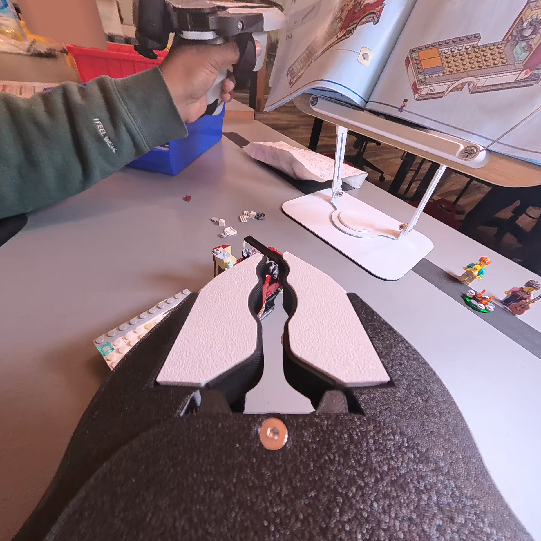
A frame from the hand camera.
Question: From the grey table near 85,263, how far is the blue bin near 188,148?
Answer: ~298 mm

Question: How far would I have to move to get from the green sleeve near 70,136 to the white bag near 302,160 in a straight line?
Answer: Around 350 mm.

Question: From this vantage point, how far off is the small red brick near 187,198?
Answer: Estimated at 385 mm.

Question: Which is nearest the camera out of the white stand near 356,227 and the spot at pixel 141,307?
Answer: It's the spot at pixel 141,307.

